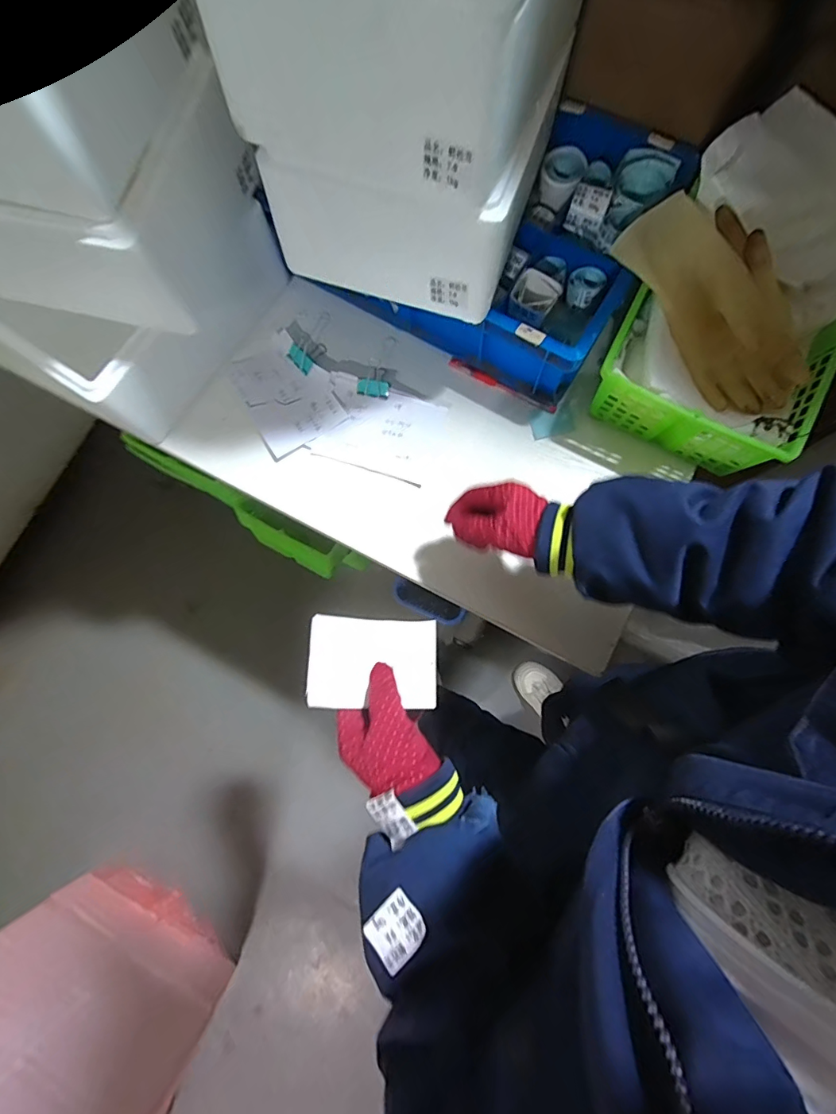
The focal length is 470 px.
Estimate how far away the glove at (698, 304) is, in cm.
51.7
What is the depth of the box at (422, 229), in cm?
46.7
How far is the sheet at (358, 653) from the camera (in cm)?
39.6
